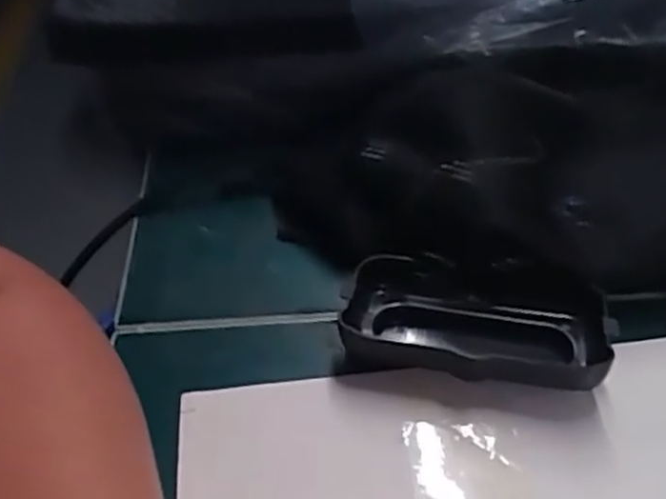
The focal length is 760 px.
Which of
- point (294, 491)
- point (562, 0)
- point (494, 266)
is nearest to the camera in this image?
point (294, 491)

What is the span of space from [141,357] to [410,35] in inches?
8.76

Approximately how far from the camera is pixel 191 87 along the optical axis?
1.392ft

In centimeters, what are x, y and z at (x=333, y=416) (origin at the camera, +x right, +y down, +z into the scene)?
(0.0, 6.9, 31.6)

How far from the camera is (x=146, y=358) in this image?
0.34 metres

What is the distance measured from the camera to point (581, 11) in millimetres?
411

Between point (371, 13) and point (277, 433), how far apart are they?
0.23m

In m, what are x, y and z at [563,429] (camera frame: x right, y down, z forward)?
(0.093, 0.073, 0.307)

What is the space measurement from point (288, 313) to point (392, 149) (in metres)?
0.10

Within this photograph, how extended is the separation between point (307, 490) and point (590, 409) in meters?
0.12

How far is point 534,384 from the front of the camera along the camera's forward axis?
1.023 feet

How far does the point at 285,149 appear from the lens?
42.2 centimetres

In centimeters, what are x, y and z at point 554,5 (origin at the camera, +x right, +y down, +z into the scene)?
(12.1, -13.4, 41.0)

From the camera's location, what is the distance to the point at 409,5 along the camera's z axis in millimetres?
400

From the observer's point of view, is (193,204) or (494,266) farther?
(193,204)

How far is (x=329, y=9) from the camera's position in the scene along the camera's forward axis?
400 mm

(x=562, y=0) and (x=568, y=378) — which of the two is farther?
(x=562, y=0)

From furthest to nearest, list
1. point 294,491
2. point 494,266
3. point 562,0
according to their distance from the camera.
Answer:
1. point 562,0
2. point 494,266
3. point 294,491

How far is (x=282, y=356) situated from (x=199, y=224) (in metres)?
0.10

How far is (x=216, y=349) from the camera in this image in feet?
1.12

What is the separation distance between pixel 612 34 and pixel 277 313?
0.24 metres

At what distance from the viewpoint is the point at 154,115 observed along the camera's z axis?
0.44 m

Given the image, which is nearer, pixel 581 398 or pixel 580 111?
pixel 581 398
